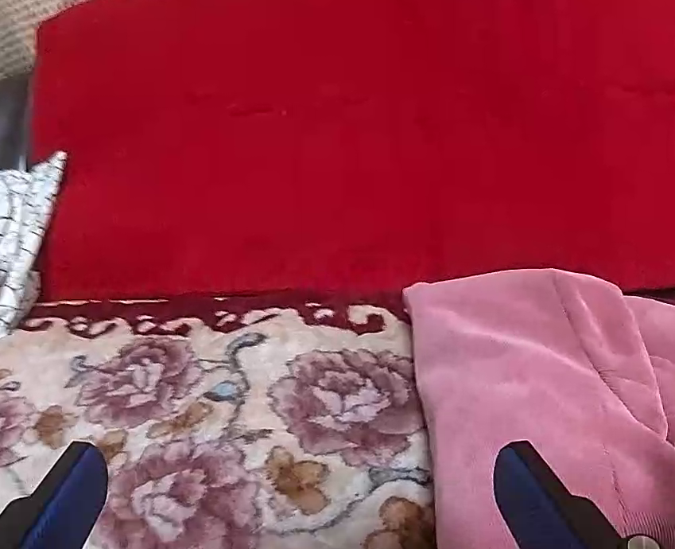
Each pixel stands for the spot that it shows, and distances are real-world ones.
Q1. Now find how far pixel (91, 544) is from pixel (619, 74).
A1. Around 79.8 cm.

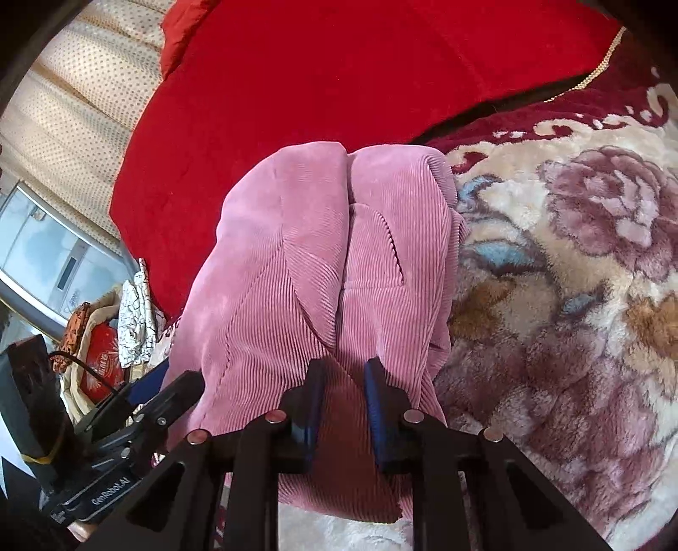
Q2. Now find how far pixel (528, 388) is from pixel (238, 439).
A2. Around 12.3 cm.

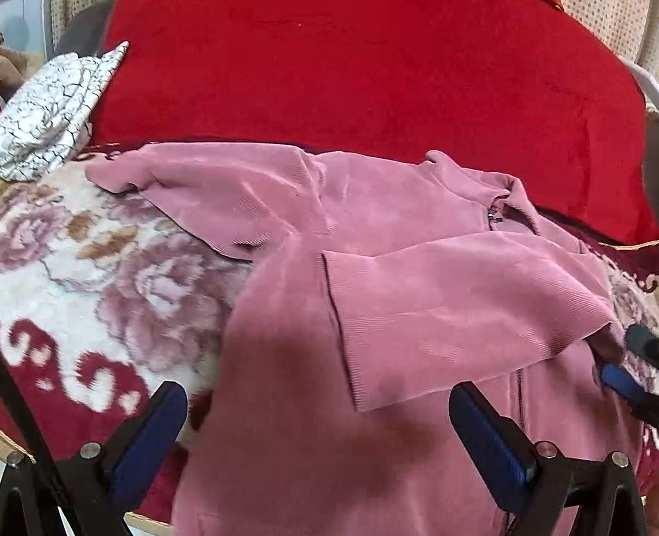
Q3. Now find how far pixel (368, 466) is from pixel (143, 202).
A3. Around 34.4 cm.

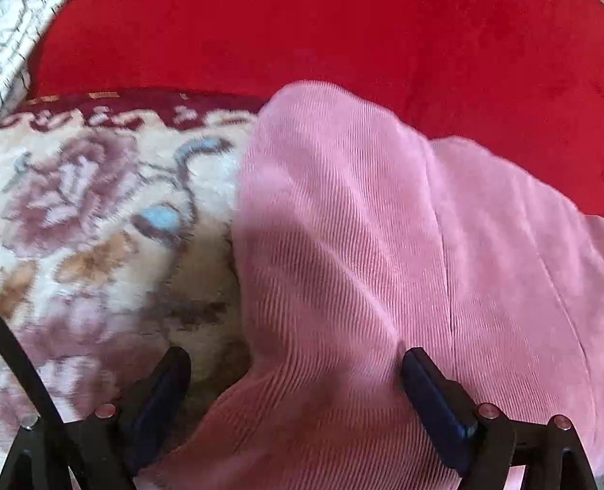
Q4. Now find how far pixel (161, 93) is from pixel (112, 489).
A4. Around 36.8 cm.

